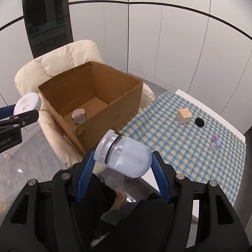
Q: In this picture, how far from the camera is the tiny bottle at pixel (215, 142)? Answer in a sentence.
A: Its depth is about 0.420 m.
Q: In this picture, how far from the camera is the cube at pixel (184, 115)? Answer in a sentence.
A: Its depth is about 0.480 m.
Q: In this picture, how far from the camera is the small tin at pixel (80, 119)? Answer in a sentence.
A: Its depth is about 0.544 m.
Q: In this picture, how far from the camera is the spot at (74, 78)? Answer in a sentence.
A: Its depth is about 0.488 m.
Q: In this picture, how far from the camera is the black disc at pixel (199, 122)? Answer in a sentence.
A: Its depth is about 0.510 m.
Q: In this picture, how far from the camera is the spot at (119, 61)? Answer in a sentence.
A: Its depth is about 1.446 m.
Q: Tell me the distance from the viewpoint to the spot at (86, 141). Tell me briefly.
A: Depth: 0.315 m.
